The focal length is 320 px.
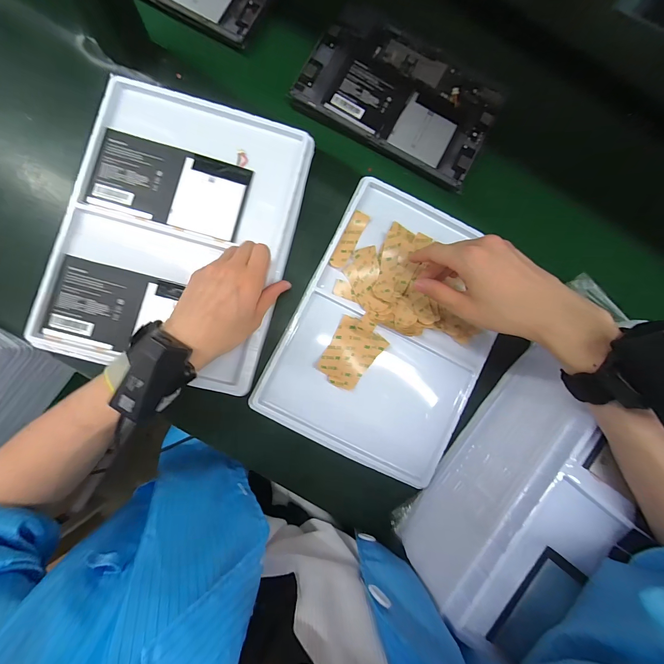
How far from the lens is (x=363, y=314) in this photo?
1.279 feet

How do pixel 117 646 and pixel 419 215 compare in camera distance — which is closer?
pixel 117 646

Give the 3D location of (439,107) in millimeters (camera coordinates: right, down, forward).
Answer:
(147, -308, 436)

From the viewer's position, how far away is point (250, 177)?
386mm

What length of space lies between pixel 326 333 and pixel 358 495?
21.1cm

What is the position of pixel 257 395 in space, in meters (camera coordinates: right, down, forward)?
(-0.089, 0.076, 0.380)

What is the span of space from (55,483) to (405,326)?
0.37m

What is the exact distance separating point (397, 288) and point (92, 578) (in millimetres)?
384

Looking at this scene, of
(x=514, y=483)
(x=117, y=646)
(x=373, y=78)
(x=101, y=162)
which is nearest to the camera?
(x=117, y=646)

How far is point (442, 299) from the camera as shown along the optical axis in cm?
32.3

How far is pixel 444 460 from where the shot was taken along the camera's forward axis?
39.6cm

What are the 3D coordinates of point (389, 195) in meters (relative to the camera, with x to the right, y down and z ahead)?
(0.075, -0.179, 0.416)

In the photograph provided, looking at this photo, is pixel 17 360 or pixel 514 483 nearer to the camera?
pixel 514 483

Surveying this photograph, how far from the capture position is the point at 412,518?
37.3 centimetres

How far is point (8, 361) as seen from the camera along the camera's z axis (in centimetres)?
44.6

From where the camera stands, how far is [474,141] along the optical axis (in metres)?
0.44

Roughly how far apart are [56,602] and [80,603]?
0.01m

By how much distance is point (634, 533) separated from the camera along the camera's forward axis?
0.873ft

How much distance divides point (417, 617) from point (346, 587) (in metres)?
0.06

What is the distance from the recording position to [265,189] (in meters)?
0.38

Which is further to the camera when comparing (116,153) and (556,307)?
(116,153)

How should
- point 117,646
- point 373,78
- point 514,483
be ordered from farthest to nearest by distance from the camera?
point 373,78
point 514,483
point 117,646

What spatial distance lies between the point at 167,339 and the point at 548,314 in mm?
311
